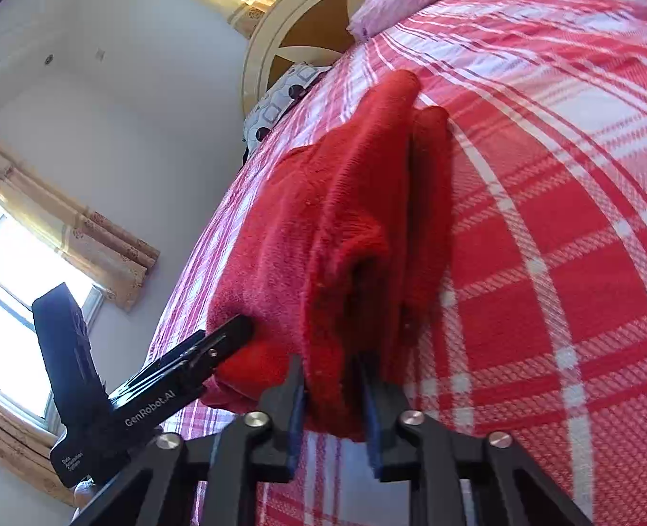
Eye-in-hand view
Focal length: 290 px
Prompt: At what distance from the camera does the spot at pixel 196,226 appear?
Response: 1894mm

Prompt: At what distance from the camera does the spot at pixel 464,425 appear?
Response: 83mm

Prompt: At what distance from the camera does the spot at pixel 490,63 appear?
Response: 207mm

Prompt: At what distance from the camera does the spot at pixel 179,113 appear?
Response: 1799mm

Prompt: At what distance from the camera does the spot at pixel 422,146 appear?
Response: 170mm

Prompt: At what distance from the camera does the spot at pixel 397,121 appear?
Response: 133mm

